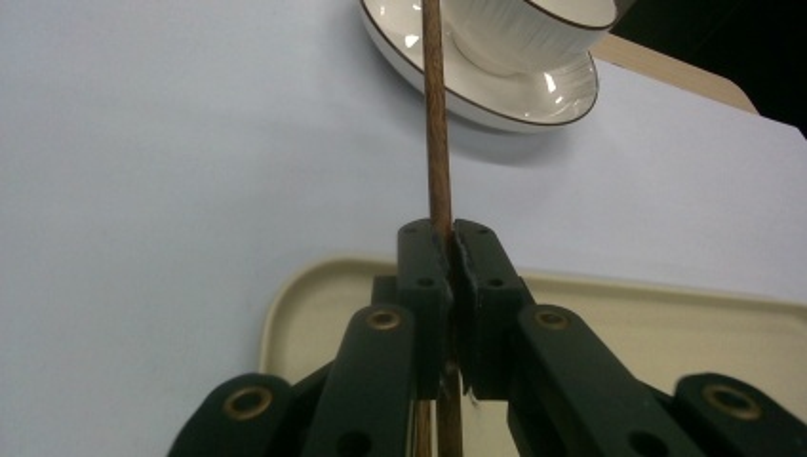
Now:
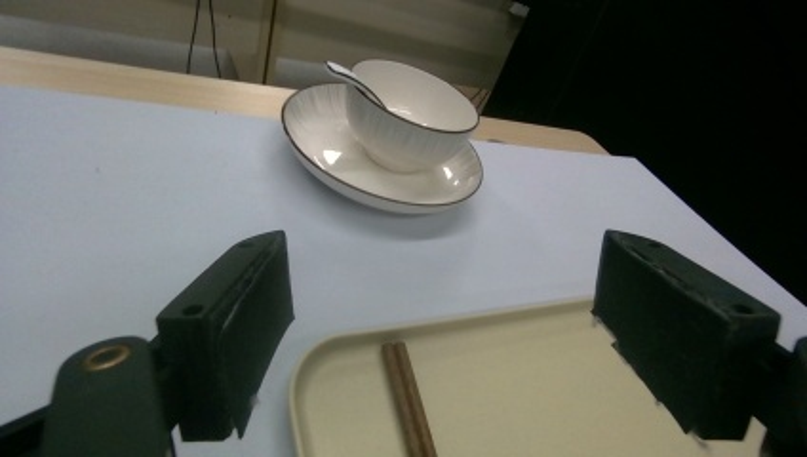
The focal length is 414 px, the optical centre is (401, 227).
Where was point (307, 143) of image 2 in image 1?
[380, 9]
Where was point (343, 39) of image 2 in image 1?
out of view
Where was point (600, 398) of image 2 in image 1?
hidden
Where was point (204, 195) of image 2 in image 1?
[238, 43]
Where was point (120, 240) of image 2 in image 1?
[120, 74]
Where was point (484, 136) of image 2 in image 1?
[601, 55]
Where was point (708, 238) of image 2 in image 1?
out of view
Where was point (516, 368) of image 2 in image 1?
hidden
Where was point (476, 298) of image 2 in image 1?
[545, 252]
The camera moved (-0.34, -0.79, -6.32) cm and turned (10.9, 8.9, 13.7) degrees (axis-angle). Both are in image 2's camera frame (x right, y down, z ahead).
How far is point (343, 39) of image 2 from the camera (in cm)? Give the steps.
Same point in image 1: out of view, so can't triangulate
Depth by eye ≈ 144.8 cm
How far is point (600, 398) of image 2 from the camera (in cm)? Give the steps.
Same point in image 1: hidden, so can't triangulate
Depth by eye ≈ 26.6 cm
